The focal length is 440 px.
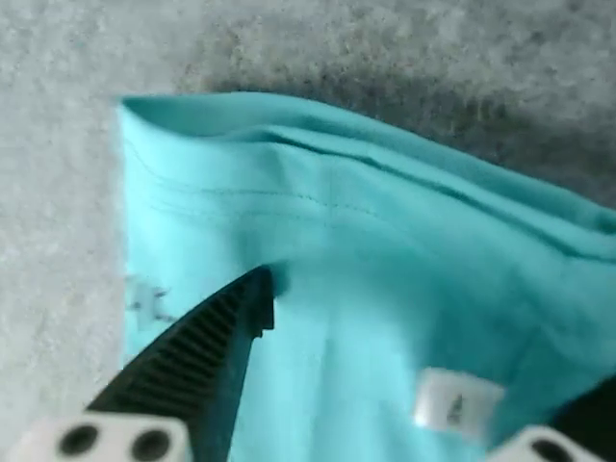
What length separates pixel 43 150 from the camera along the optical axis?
8.18 inches

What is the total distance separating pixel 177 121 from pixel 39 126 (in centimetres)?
10.7

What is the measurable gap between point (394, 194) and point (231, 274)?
2.32 inches

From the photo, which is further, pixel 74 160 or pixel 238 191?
pixel 74 160

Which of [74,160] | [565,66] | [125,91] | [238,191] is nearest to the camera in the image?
[565,66]

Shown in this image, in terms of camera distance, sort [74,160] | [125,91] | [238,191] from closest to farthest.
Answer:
1. [238,191]
2. [125,91]
3. [74,160]

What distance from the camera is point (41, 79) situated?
19.3 cm

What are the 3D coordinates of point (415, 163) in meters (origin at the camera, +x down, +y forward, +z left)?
(-0.016, 0.113, -0.029)

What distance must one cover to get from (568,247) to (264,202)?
81 millimetres

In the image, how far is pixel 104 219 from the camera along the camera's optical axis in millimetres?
199

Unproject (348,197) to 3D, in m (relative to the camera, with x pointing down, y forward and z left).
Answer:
(-0.008, 0.124, -0.013)

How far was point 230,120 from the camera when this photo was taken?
13.2cm

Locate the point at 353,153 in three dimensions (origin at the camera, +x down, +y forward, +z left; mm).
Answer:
(-20, 120, -14)

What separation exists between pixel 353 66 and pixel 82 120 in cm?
12.6

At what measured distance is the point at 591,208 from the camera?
101 millimetres

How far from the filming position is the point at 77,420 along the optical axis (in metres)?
0.074

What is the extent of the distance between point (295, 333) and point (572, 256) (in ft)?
0.255

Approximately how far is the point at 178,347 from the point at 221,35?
0.099m

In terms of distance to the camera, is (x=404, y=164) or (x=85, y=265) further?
(x=85, y=265)

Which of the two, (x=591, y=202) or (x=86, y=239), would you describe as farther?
(x=86, y=239)

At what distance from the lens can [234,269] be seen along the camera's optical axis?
5.57 inches

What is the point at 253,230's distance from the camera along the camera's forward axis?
13.7 cm

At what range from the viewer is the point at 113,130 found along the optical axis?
7.10 inches
